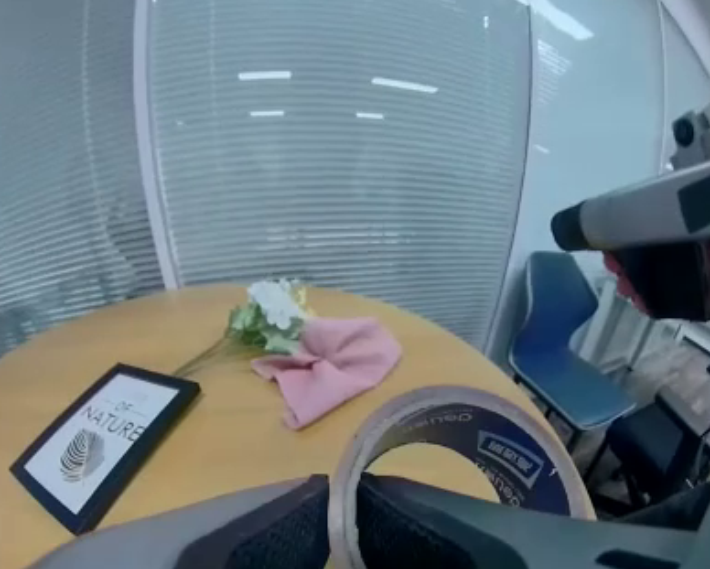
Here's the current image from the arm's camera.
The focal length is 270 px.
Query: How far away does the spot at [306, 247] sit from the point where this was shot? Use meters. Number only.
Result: 0.752
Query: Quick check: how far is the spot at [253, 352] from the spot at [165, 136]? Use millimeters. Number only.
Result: 591
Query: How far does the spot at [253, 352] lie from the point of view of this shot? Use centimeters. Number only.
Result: 37.4
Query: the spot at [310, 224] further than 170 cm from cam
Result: no
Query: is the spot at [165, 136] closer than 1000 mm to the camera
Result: yes
